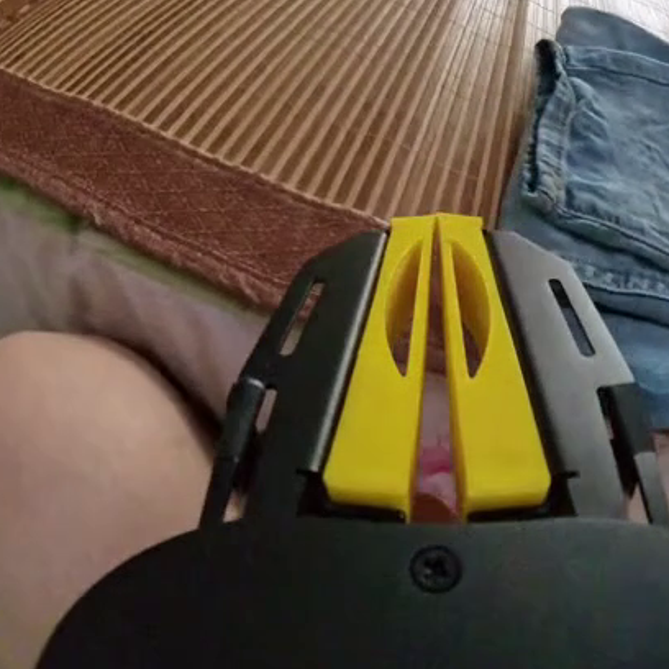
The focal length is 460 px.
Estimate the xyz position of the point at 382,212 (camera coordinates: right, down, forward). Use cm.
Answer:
(2.7, -6.9, 25.6)

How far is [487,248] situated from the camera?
0.105 m

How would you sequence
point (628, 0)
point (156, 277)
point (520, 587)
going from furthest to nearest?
point (628, 0) > point (156, 277) > point (520, 587)

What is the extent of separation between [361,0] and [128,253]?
0.303 m

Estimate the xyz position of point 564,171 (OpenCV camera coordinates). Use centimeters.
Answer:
(13.6, -9.4, 23.8)

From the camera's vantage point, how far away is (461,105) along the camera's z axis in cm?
30.2

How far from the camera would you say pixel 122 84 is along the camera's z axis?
0.272 meters

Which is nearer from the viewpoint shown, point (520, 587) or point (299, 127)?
point (520, 587)

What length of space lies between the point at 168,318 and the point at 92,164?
0.327ft

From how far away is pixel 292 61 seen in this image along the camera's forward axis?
11.80 inches

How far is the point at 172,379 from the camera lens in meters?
0.261

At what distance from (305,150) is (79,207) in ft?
0.448

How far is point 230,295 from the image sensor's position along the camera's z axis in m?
0.232

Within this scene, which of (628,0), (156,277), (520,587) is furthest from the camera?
(628,0)

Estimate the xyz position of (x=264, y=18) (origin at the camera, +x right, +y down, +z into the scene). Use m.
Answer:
(-0.067, -0.246, 0.316)

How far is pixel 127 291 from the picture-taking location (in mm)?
244

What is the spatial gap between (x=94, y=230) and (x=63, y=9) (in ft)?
0.801

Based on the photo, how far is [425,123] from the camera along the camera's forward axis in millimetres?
289

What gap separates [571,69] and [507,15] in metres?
0.163

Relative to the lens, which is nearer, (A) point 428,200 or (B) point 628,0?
(A) point 428,200

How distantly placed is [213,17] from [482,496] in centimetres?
38.4

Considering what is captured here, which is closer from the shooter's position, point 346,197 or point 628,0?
point 346,197

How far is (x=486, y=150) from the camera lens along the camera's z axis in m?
0.286
